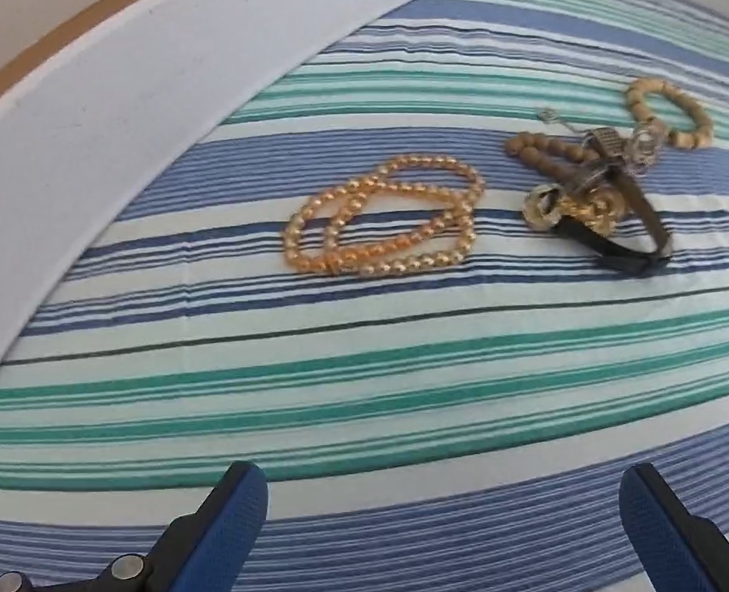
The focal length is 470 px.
[request] Camera-to-white box seen at (138, 84) range? (Unit: cm) Digits only.
[reply] 19.8
[request] Roughly how far is point (303, 48) from the white box seen at (138, 84) in the actual scene? (Unit: cm) Digits only.
[reply] 13.7
[request] Point (186, 34) or point (366, 12): which one is nearer the camera?
[reply] point (186, 34)
